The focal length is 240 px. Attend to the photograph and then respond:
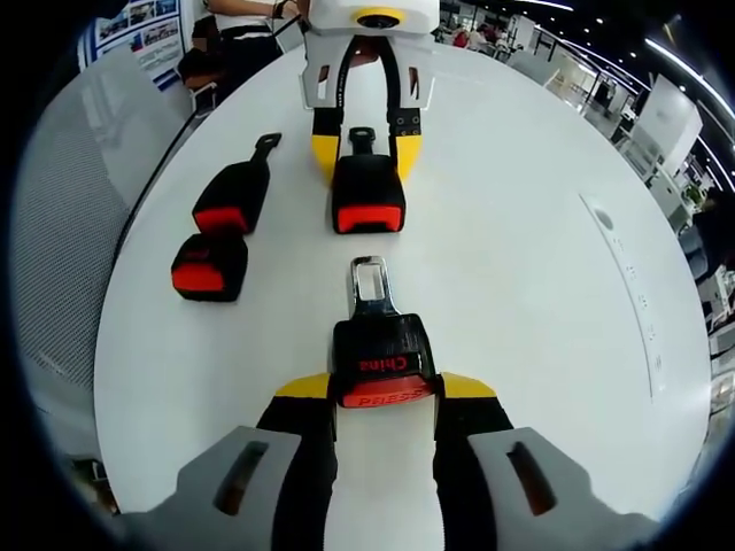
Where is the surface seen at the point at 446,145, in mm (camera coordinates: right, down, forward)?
(83, -151, 249)

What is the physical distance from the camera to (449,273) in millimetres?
168

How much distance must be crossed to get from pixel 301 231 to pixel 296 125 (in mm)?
186

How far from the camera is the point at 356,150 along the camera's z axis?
0.211 meters

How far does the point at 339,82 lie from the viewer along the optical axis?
13.6 cm

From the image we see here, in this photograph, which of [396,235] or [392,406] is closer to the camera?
[392,406]

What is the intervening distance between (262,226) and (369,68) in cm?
50.7

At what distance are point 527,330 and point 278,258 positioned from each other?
0.615 ft

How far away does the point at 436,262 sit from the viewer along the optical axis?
17.2 centimetres

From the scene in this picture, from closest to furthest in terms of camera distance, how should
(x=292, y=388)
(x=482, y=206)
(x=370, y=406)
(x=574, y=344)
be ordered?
(x=292, y=388) → (x=370, y=406) → (x=574, y=344) → (x=482, y=206)

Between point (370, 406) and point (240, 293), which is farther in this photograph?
point (240, 293)

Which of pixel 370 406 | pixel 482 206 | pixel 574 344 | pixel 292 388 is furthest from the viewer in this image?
pixel 482 206

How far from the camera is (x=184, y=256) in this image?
124mm

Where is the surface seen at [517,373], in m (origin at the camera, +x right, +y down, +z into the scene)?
(0.095, 0.067, 0.134)

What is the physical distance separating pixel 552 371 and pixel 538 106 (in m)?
0.656

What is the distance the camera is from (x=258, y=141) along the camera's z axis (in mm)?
227

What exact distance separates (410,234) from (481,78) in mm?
649

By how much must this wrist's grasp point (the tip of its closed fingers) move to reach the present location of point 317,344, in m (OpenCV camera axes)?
(-0.038, -0.020, 0.012)

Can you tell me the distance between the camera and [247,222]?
0.515 ft

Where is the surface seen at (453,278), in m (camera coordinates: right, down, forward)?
(0.055, 0.003, 0.166)

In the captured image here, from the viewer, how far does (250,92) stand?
1.151 feet

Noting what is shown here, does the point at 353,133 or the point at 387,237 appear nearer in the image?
the point at 387,237

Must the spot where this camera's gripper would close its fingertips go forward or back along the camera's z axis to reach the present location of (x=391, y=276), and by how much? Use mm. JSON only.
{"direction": "forward", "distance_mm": 38}

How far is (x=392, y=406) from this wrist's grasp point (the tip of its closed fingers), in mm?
14

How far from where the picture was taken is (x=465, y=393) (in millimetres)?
86

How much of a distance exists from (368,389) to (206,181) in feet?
0.843

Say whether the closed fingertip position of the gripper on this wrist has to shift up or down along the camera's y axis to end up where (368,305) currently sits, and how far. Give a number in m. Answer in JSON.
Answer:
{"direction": "up", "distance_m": 0.043}
